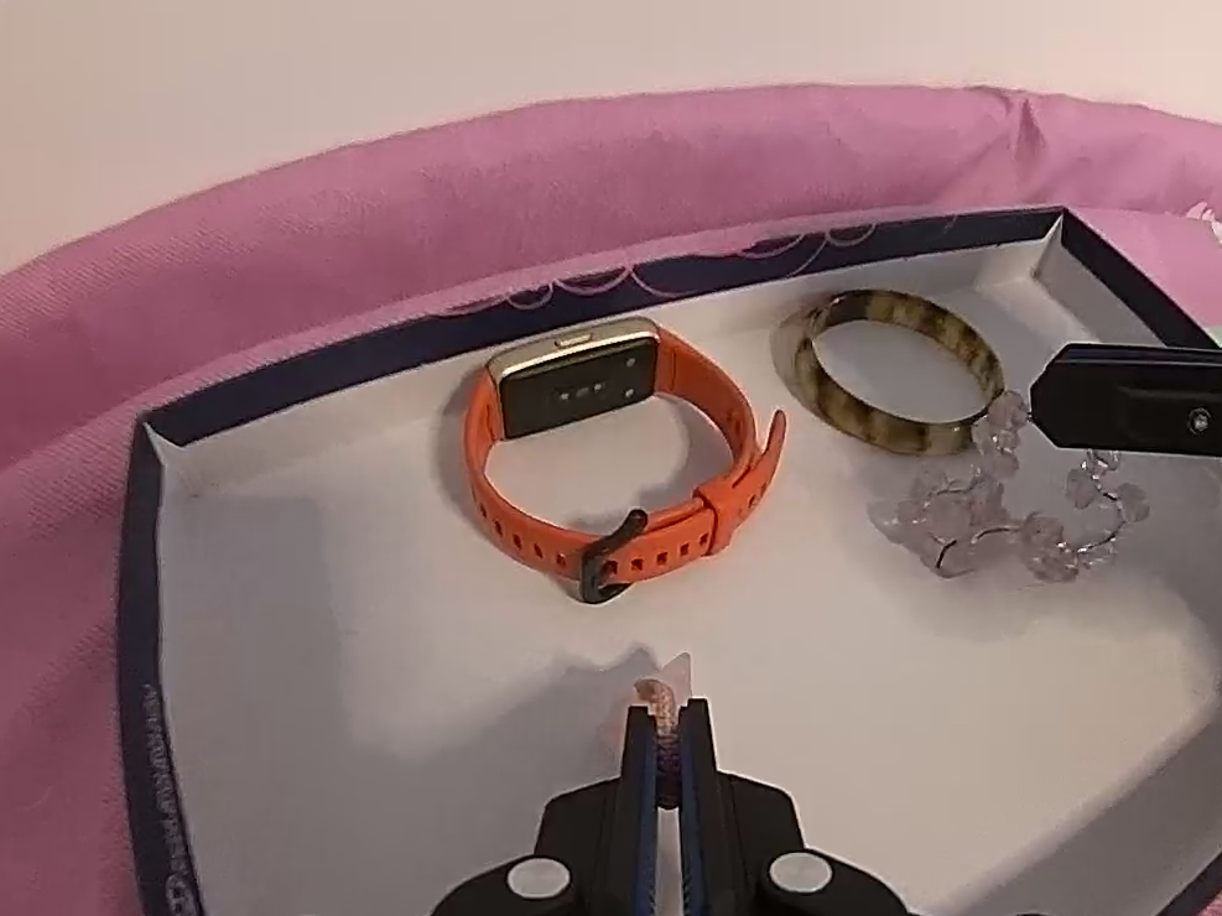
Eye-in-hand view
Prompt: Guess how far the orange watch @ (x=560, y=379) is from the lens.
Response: 0.174 m

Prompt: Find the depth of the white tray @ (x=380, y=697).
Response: 0.143 m

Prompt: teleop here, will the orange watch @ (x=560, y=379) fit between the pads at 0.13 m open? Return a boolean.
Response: true

